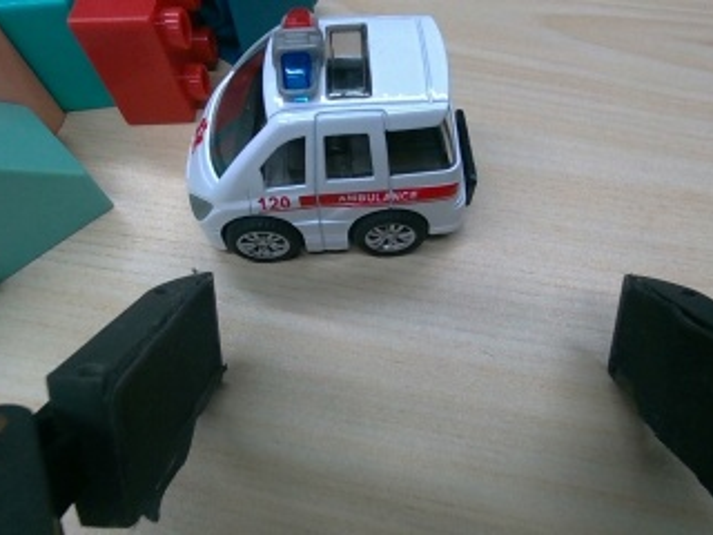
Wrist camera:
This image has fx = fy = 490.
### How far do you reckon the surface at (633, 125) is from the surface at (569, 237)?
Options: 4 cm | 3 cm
4 cm

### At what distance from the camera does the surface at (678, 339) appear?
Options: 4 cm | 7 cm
7 cm

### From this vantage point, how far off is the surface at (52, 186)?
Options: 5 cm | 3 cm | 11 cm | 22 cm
11 cm

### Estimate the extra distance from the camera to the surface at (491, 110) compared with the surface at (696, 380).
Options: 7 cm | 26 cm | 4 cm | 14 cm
7 cm

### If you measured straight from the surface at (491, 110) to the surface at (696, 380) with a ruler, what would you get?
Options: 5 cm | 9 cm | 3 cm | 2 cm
9 cm

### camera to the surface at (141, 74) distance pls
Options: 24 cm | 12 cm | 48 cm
12 cm

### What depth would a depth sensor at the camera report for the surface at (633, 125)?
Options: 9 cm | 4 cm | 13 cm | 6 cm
13 cm

